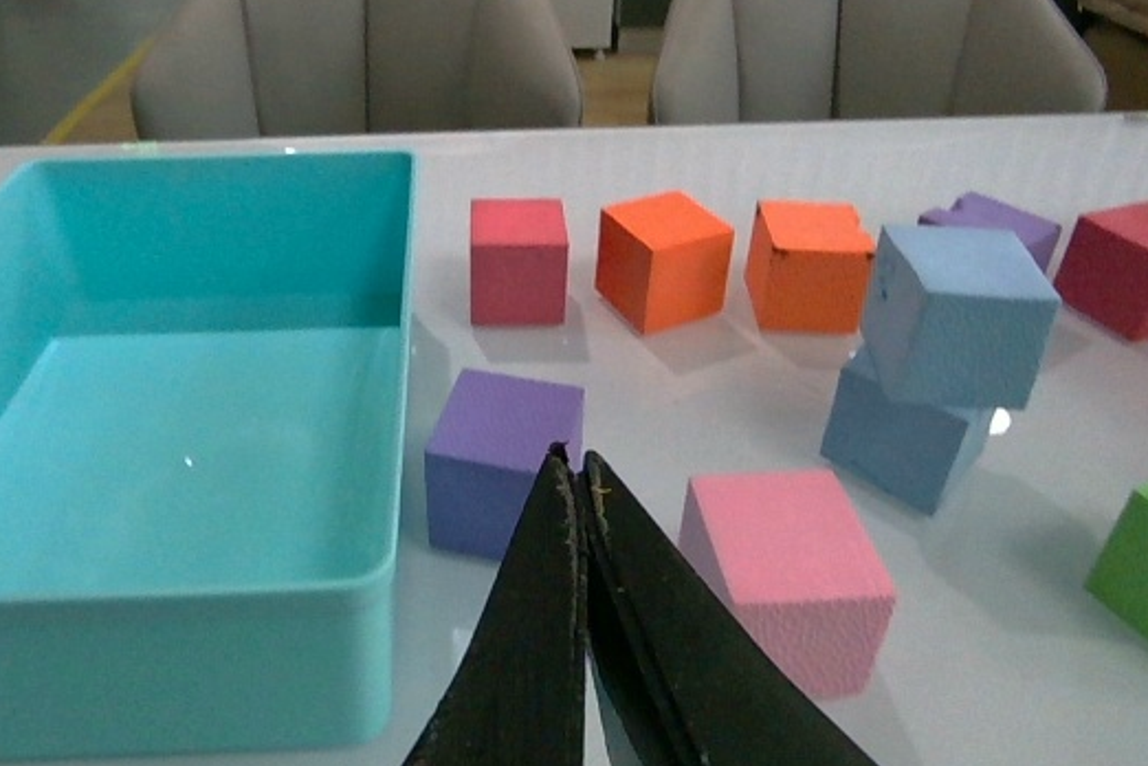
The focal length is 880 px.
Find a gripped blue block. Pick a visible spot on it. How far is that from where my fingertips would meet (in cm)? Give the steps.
Where the fingertips would meet: at (547, 448), depth ≈ 10.2 cm
Gripped blue block: at (962, 307), depth ≈ 35.6 cm
Ahead = object depth - fingertip depth = 35.6 - 10.2 = 25.4 cm
Right of the fingertips ≈ 19.2 cm
Down from the fingertips ≈ -0.4 cm
Straight-line distance = √(ahead² + right² + down²) = √(25.4² + 19.2² + (-0.4)²) = 31.8 cm
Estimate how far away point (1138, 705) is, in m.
0.328
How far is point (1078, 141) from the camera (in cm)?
79.2
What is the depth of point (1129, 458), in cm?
43.9
